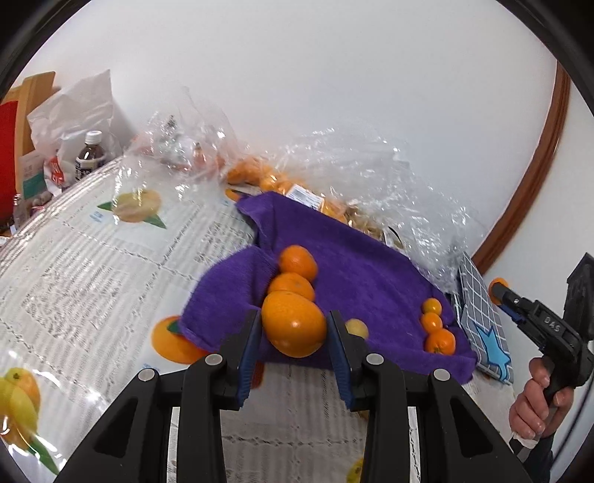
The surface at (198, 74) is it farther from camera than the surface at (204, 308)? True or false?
true
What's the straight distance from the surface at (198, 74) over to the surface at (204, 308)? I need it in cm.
The distance is about 46.2 cm.
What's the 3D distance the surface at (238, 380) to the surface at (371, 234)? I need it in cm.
roughly 36.7 cm
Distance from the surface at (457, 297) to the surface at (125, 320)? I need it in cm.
roughly 53.3 cm
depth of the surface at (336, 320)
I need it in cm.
About 10.6 cm from the camera.
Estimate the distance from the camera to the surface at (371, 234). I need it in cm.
Its depth is about 39.0 cm.
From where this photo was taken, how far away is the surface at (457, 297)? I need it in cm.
Looks like 38.5 cm.
